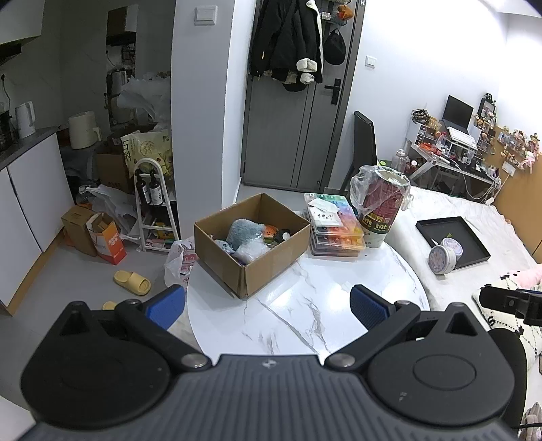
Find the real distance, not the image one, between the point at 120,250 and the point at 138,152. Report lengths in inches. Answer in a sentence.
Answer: The direct distance between the point at 120,250 and the point at 138,152 works out to 24.2 in.
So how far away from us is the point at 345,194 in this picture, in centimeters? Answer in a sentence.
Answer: The camera is separated from the point at 345,194 by 217.4 cm.
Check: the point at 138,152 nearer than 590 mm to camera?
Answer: No.
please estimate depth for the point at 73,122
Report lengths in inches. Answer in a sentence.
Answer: From the lens, the point at 73,122 is about 50.0 in away.
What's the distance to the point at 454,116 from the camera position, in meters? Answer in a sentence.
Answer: The camera is separated from the point at 454,116 by 1.620 m.
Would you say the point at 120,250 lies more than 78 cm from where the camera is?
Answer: Yes.
